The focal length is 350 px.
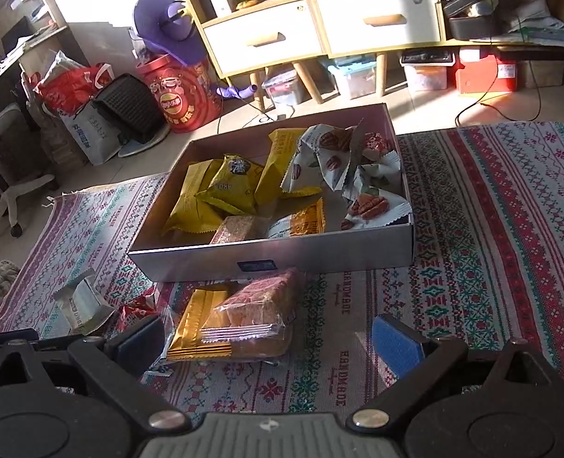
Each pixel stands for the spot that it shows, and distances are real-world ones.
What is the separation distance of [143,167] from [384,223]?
47.86 inches

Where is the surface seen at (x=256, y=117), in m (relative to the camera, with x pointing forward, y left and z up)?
(1.235, 0.093, 0.412)

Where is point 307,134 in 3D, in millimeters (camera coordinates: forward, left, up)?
(286, -22, 80)

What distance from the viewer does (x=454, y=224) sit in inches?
10.65

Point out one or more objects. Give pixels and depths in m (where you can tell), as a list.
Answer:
- clear-wrapped pink crispy cake (257, 313)
- gold bar packet (197, 327): 0.223 m
- shallow grey cardboard box (271, 255): 0.267 m

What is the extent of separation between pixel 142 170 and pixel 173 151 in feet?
0.47

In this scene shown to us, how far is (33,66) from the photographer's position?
117.7 cm

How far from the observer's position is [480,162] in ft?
1.02

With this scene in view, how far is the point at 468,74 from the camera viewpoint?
937 mm

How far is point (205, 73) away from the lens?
127.8 centimetres

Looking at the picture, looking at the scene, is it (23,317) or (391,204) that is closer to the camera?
(391,204)

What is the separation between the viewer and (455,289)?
0.23m

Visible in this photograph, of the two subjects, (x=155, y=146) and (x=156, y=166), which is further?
(x=155, y=146)

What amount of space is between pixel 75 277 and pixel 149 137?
117.7 cm

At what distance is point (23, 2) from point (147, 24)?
1012mm

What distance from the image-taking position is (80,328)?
0.30m

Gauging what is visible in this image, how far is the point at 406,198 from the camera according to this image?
246 millimetres

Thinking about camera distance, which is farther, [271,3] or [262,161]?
[271,3]
